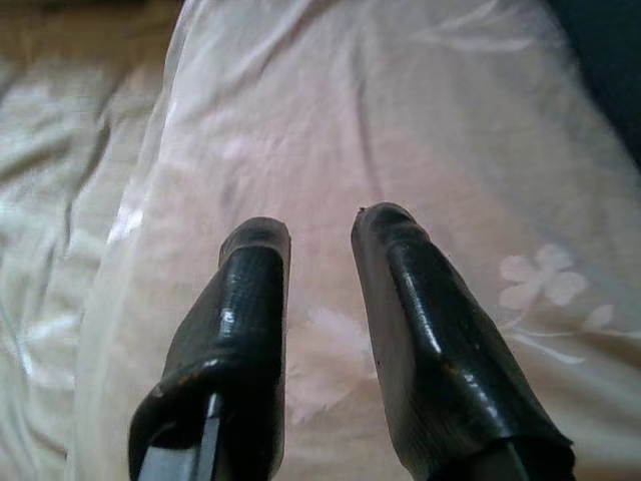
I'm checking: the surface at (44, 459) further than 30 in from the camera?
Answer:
Nope.
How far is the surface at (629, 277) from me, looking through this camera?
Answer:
Looks like 0.21 m.
